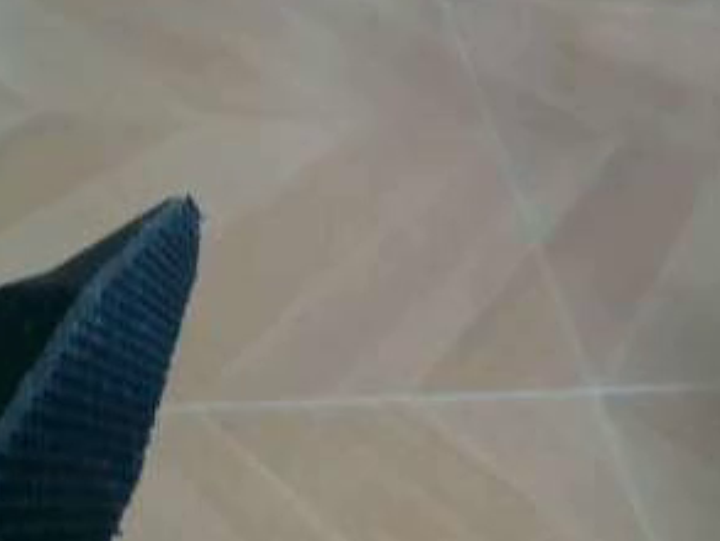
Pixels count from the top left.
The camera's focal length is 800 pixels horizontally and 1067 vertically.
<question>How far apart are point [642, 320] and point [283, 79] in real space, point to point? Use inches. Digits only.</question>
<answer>22.8</answer>
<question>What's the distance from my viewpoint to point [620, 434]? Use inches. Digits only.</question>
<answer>32.4</answer>
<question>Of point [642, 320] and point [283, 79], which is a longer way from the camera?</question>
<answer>point [283, 79]</answer>
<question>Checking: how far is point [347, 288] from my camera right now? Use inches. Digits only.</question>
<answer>36.1</answer>
